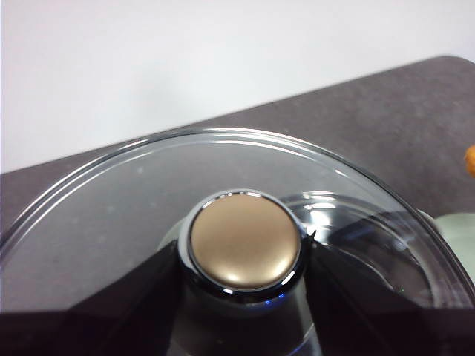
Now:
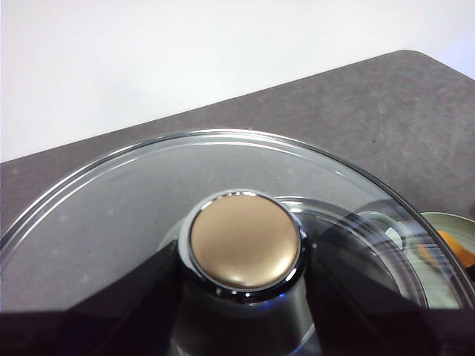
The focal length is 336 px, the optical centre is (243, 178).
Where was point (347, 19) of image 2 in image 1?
[386, 25]
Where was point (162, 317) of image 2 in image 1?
on the gripper
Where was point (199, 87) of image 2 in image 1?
[238, 91]
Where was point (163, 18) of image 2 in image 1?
[208, 26]
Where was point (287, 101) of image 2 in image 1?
[323, 105]
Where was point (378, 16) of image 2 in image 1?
[418, 22]
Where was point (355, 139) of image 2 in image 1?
[391, 141]
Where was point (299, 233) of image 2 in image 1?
moved
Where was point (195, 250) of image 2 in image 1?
moved
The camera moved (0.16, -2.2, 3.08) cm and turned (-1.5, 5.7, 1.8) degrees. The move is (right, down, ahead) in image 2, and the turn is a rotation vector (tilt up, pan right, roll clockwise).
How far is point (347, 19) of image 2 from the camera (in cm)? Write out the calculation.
Match in image 1: (386, 25)
Lens distortion: small
With the camera's turn undone = (386, 25) rotated by (1.5, -5.7, -1.8) degrees = (345, 16)
Shift in y = 16 − 19 = -3 px, too small to triangulate
Estimated depth ≈ 80.2 cm
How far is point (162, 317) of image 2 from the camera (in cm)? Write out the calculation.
Match in image 1: it moves with the camera, so can't triangulate
Estimated depth ≈ 10.0 cm
